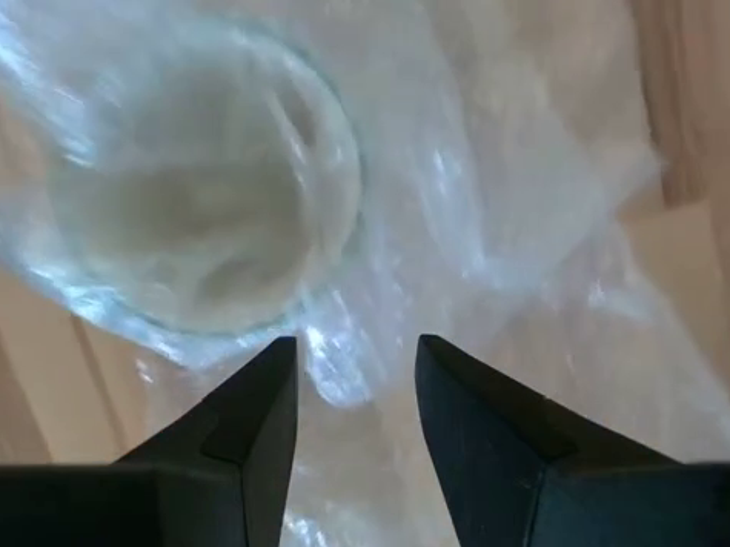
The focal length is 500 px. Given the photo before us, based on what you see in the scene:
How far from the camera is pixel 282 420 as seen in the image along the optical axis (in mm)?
77

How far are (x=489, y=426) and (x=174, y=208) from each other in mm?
201

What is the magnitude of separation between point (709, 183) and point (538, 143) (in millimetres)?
84

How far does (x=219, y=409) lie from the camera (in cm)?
6.8

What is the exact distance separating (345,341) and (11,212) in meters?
0.18

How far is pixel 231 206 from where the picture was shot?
9.28 inches

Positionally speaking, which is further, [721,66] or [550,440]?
[721,66]

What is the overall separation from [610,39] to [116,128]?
9.14 inches

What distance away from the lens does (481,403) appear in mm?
76

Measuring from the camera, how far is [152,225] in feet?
0.77

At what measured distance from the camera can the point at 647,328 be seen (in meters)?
0.26

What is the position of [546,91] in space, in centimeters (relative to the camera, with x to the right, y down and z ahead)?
(8.3, -8.4, 23.9)

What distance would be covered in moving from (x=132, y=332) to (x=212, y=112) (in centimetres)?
11.6

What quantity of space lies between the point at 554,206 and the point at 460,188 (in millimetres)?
46

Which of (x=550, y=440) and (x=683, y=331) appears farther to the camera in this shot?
(x=683, y=331)

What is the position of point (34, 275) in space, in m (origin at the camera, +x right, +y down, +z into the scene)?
(-0.165, 0.001, 0.233)

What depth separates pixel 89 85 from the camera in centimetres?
22.1

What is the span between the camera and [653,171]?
0.819ft

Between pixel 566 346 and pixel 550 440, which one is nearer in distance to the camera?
pixel 550 440

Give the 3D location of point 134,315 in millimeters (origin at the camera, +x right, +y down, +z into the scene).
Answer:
(-116, 21, 240)

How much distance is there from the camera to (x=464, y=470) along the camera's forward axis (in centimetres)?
8.2
